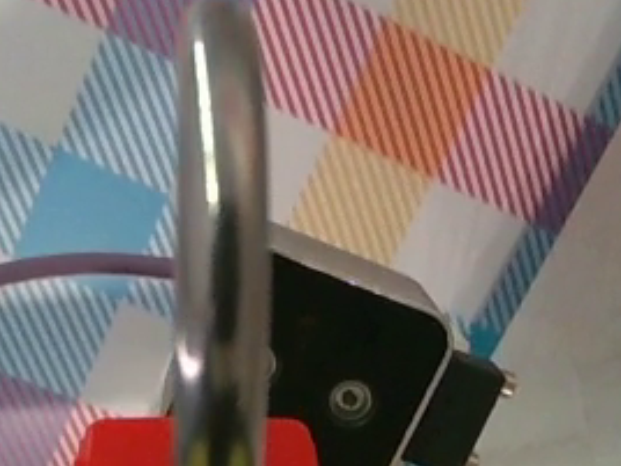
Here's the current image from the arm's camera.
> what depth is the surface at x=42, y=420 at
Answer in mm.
approx. 677 mm
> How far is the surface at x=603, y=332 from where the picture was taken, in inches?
approx. 22.5 in
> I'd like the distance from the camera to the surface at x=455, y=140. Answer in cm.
approx. 69.6 cm
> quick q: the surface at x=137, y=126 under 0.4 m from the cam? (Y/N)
N
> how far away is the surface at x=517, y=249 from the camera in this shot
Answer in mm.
approx. 729 mm
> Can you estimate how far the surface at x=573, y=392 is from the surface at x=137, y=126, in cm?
approx. 33.5 cm
